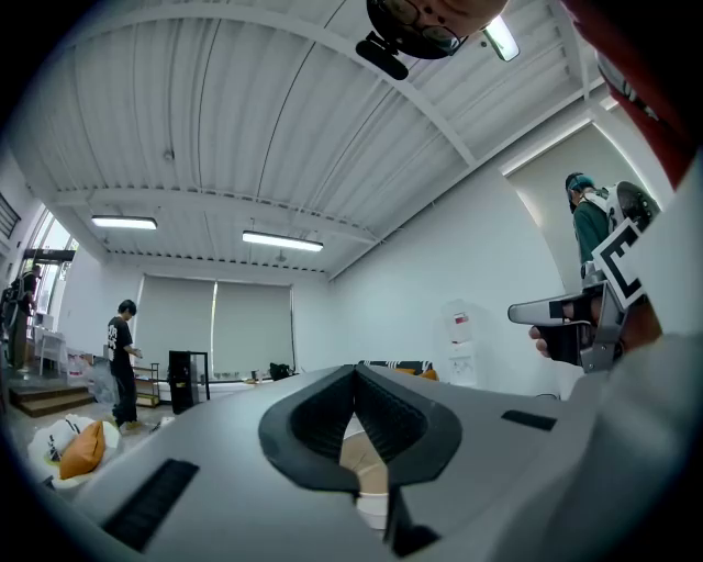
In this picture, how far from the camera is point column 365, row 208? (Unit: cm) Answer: That's 228.0 cm.
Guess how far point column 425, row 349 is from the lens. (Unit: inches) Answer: Its depth is about 75.3 in.
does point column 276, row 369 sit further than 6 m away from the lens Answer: no
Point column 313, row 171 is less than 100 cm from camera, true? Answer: no
